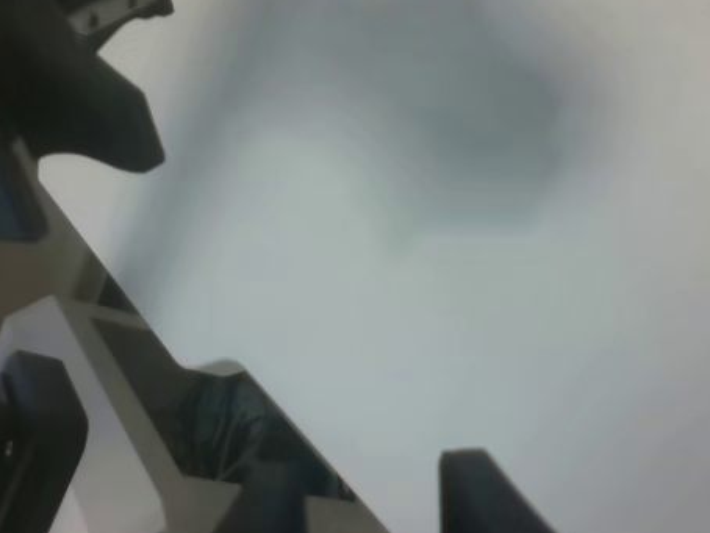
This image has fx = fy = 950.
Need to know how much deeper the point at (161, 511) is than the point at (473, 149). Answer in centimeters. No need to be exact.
About 85 cm
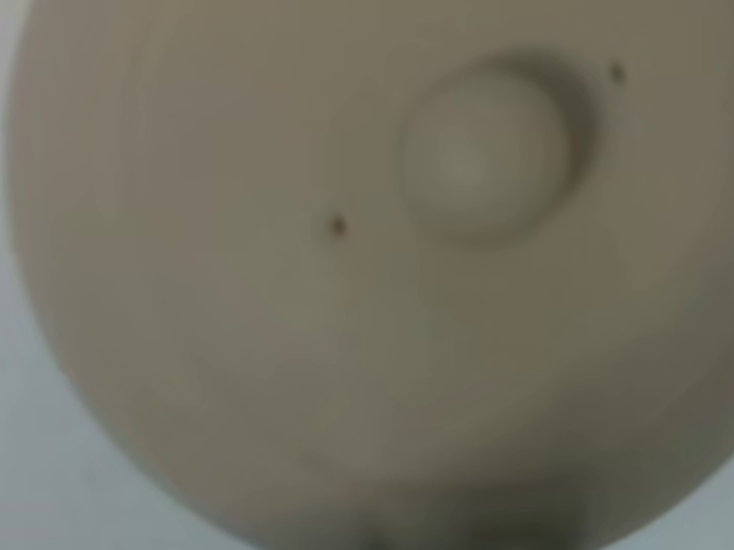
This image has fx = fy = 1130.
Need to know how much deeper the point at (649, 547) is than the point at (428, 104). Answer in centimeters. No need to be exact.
About 8 cm
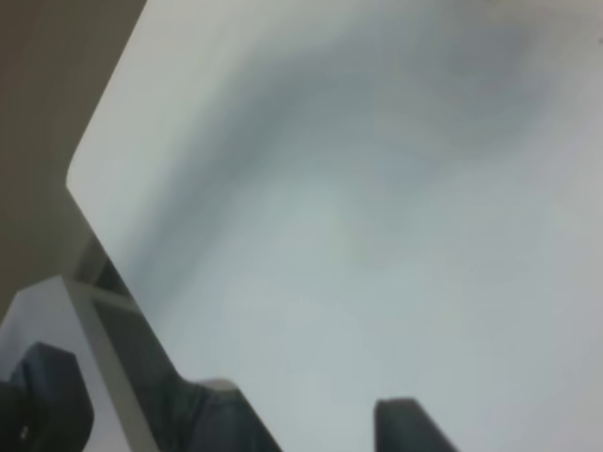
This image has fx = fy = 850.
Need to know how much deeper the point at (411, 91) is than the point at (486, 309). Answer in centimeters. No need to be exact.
About 8 cm
